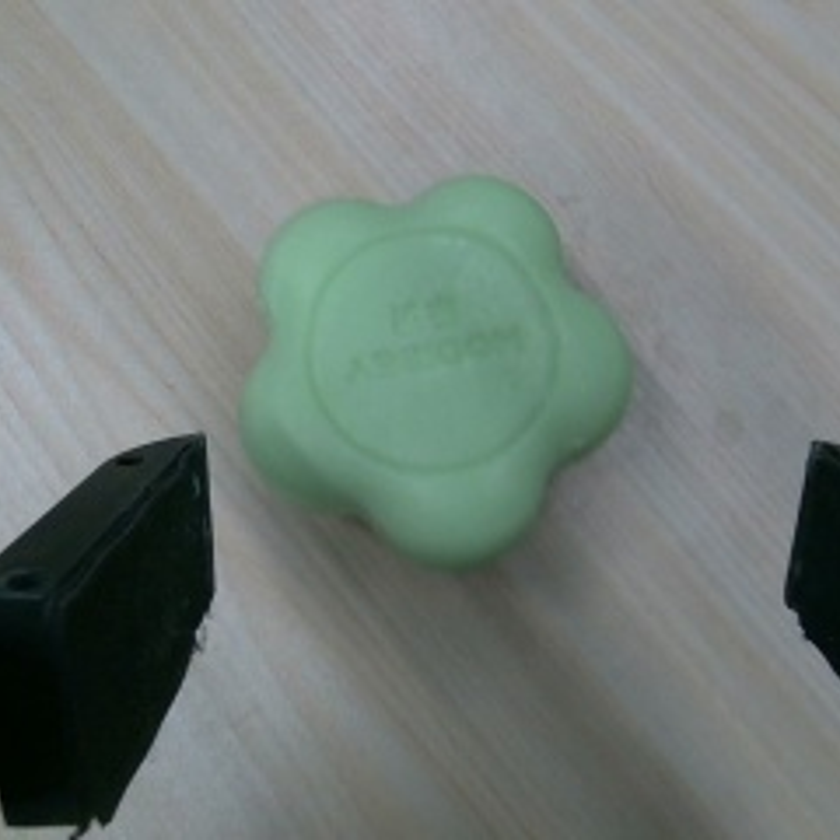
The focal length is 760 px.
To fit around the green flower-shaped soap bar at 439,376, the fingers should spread 2.3 in.
